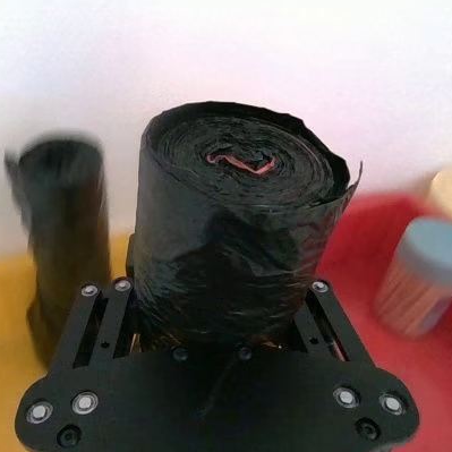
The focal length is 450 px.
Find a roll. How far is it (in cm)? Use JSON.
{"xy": [199, 230], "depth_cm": 9.9}
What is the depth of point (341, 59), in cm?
29.2
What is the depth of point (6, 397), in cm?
29.2
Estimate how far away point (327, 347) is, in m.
0.126
